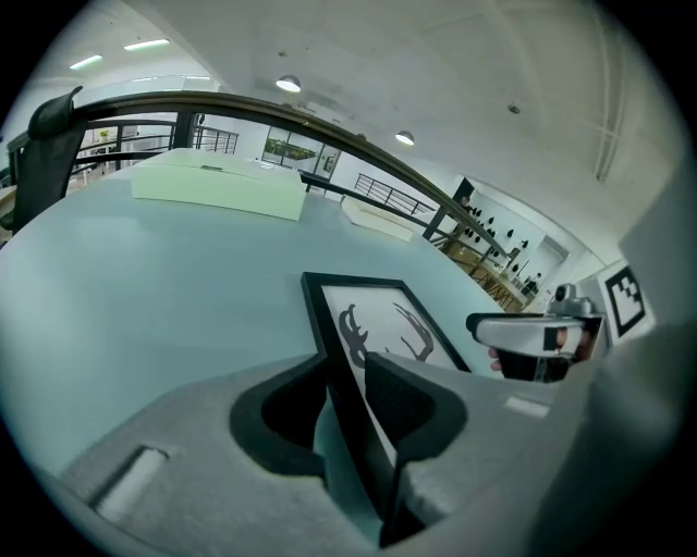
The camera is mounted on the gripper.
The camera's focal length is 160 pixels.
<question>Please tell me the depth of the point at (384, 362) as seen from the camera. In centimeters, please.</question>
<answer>Somewhere near 8.7 cm.</answer>
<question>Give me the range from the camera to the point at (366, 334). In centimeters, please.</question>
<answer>It's 14.0 cm away.</answer>
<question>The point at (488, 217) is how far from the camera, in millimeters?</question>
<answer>4257 mm, roughly.</answer>
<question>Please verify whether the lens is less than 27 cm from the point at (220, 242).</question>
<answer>yes</answer>
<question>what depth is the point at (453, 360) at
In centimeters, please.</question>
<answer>The depth is 15.4 cm.</answer>
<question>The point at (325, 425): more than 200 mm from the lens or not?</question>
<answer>no</answer>
